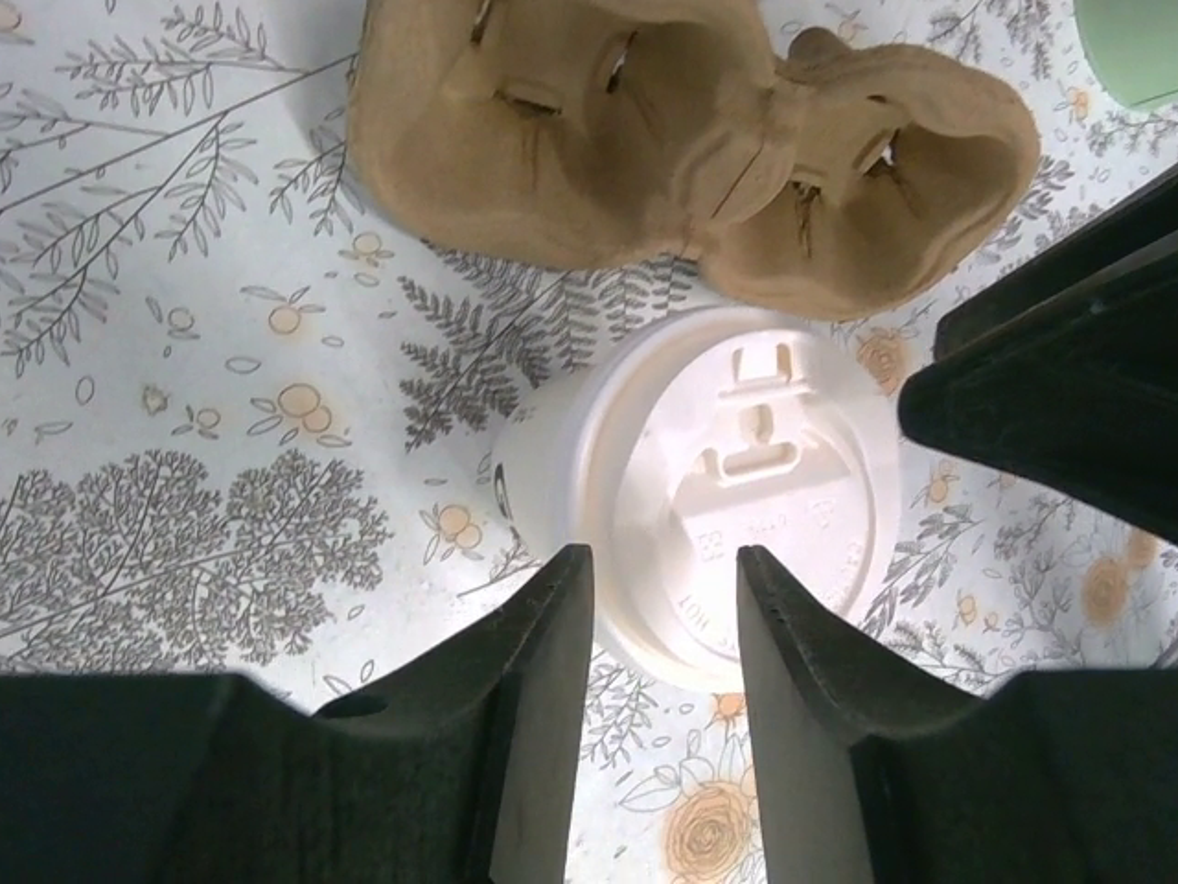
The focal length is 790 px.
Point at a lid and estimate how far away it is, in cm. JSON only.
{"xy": [764, 446], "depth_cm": 17.6}
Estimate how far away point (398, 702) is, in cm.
7.4
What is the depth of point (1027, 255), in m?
0.388
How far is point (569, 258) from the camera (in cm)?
26.1
